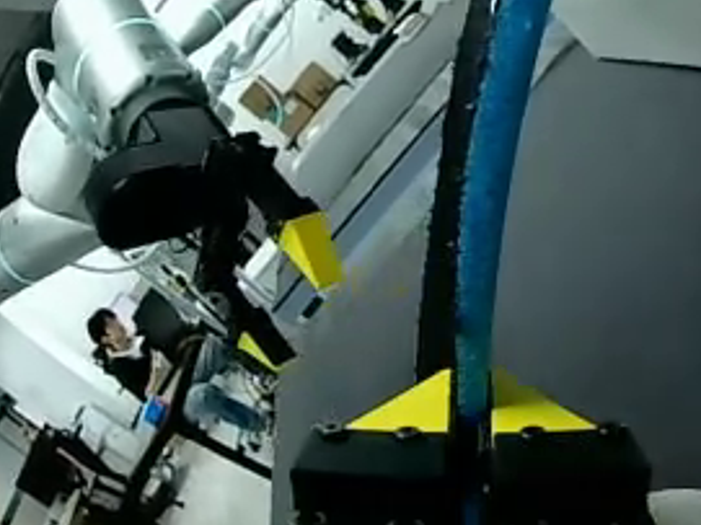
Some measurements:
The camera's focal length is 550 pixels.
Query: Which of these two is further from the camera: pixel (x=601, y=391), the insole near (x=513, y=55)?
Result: pixel (x=601, y=391)
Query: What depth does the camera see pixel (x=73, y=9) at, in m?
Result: 0.400 m
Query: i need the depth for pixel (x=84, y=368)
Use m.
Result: 5.413 m
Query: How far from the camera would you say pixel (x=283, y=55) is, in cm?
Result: 421.0 cm
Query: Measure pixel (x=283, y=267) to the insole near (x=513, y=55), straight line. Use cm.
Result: 135.7 cm
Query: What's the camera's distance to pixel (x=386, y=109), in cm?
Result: 148.3 cm
